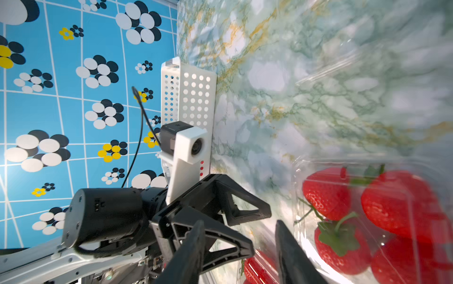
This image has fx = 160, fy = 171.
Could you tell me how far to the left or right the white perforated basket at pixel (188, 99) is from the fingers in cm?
9.6 centimetres left
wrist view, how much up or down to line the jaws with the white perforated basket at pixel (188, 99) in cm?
1.4 centimetres up
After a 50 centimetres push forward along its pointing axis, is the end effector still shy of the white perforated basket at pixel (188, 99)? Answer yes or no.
No
